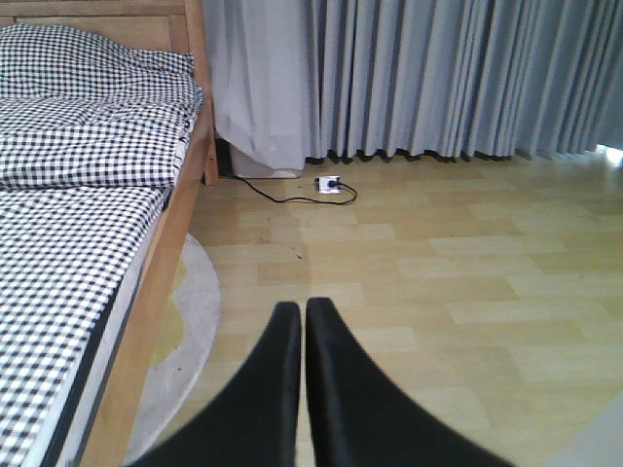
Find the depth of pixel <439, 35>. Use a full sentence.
From the lens, pixel <439, 35> is about 7.2 ft away.
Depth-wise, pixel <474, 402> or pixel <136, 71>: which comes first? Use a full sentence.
In this photo, of pixel <474, 402> and pixel <136, 71>, the one closer to the camera is pixel <474, 402>.
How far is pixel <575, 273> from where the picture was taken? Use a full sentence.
The distance from the camera to pixel <575, 273> is 5.5 ft.
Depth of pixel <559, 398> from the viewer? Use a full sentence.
Pixel <559, 398> has a depth from the camera of 4.0 ft.
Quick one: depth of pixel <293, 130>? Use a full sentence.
In camera coordinates, pixel <293, 130> has a depth of 7.2 ft.
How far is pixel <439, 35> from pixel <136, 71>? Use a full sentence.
Measured point to point, pixel <439, 35> and pixel <136, 71> are 4.3 ft apart.
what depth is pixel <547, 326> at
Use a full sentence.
The camera sees pixel <547, 326> at a depth of 4.8 ft.
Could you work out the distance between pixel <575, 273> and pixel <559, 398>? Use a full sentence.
The straight-line distance between pixel <575, 273> and pixel <559, 398> is 2.0 ft.
